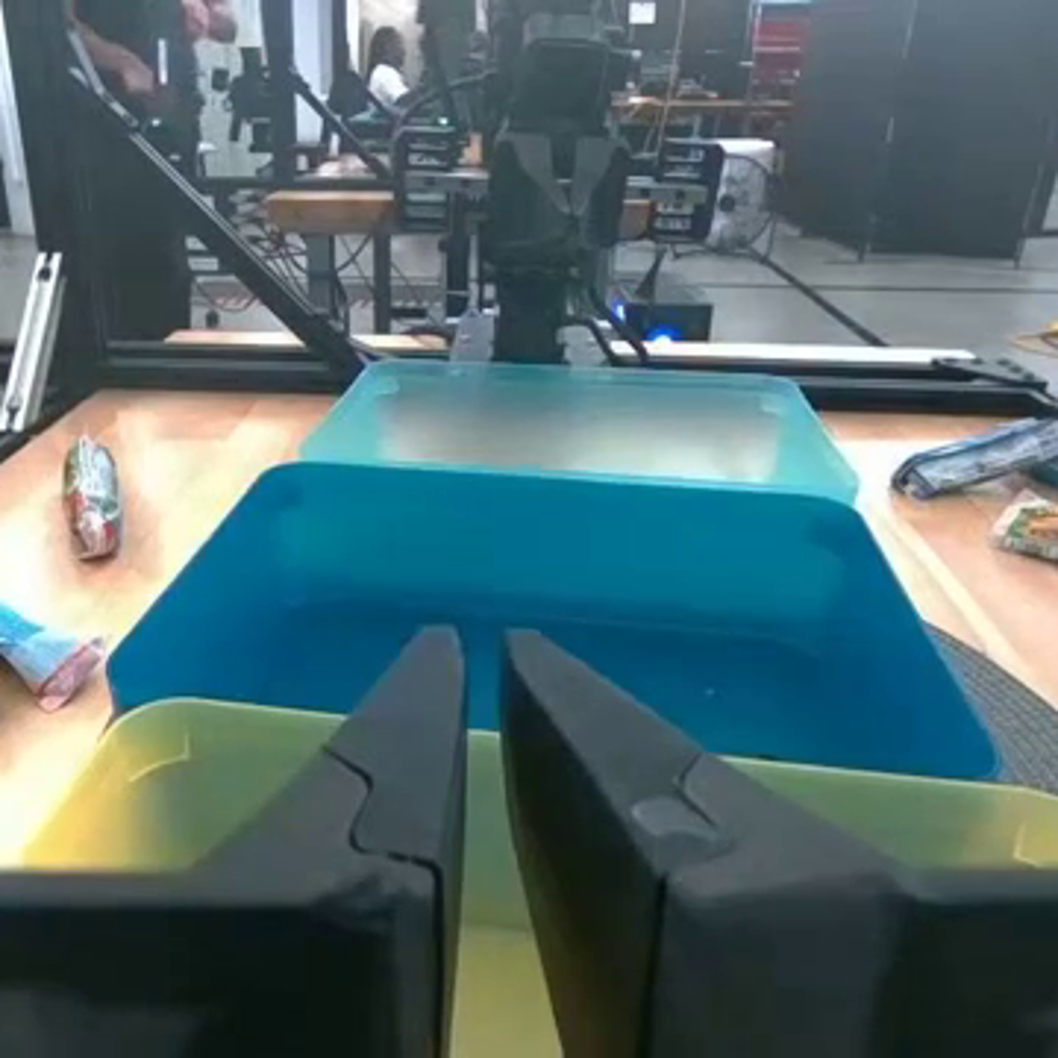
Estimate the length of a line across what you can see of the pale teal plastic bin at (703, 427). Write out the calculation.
Real size ≈ 25.3 cm
Edge pixels: (340, 403), (829, 440)
Apparent size = sqrt((829 - 340)^2 + (440 - 403)^2) = 490 px
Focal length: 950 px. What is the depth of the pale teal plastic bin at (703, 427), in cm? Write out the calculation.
Distance = focal length * real size / apparent size = 950 * 25.3 / 490 = 49.1 cm
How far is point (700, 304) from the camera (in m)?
2.677
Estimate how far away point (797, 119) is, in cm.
525.6
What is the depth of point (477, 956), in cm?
26.6
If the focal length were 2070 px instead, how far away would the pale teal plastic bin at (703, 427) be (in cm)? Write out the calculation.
Distance = focal length * real size / apparent size = 2070 * 25.3 / 490 = 106.9 cm
